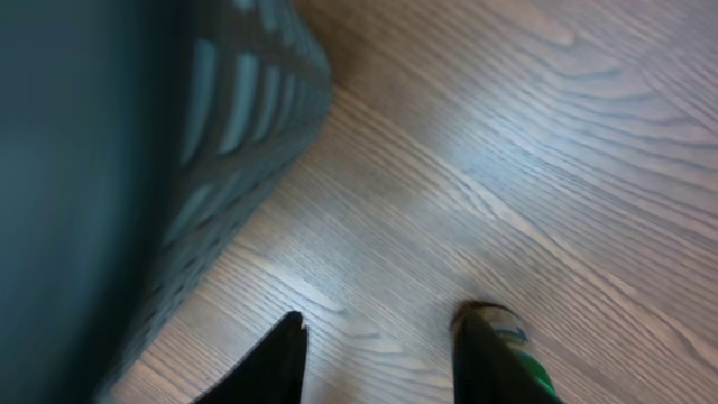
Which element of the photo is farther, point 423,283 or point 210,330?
point 210,330

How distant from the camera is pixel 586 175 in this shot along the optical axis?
27.4 cm

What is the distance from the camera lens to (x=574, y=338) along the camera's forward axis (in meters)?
0.307

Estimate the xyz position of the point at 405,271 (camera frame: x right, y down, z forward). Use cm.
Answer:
(3.9, 5.9, 31.7)

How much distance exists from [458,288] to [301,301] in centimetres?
14.4

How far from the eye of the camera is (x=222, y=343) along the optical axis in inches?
14.54

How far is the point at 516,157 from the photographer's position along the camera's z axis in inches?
10.98

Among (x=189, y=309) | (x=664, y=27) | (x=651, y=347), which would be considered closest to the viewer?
(x=664, y=27)

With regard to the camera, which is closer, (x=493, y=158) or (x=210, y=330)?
(x=493, y=158)

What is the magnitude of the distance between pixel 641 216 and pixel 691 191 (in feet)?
0.119

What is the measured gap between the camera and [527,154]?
0.277m

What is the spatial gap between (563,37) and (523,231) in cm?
14.5

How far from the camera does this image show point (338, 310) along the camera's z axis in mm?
338

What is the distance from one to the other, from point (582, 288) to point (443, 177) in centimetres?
14.7

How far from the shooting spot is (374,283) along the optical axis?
12.79 inches

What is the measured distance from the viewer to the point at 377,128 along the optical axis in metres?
0.291

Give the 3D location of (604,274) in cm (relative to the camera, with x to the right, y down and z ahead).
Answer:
(19.5, 5.7, 29.0)

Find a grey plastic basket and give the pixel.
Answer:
(168,168)
